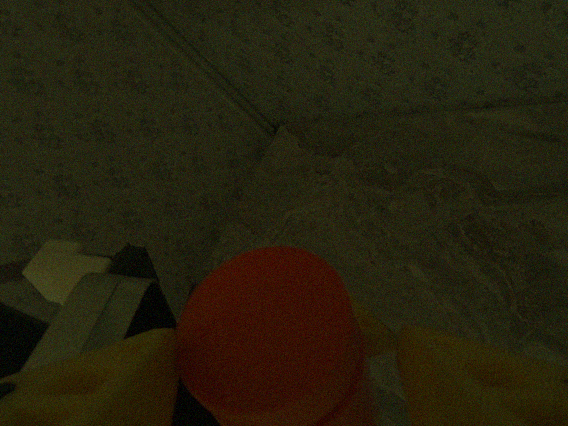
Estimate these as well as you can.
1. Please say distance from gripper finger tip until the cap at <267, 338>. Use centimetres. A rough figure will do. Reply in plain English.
Distance is 1cm.
